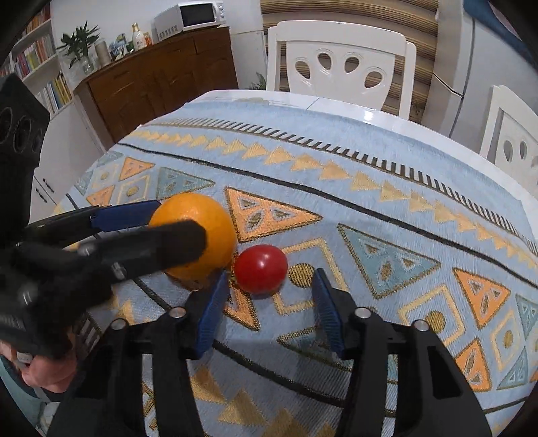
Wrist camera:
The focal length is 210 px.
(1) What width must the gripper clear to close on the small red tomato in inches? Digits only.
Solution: 1.2
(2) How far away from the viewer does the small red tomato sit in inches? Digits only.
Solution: 4.4
